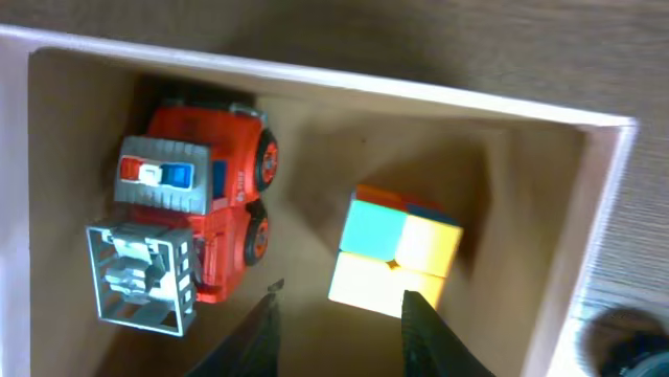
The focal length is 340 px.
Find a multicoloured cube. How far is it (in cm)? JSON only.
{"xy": [400, 237], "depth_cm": 15.6}
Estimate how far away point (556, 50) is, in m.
0.182
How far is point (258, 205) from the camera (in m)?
0.198
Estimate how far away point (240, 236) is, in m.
0.176
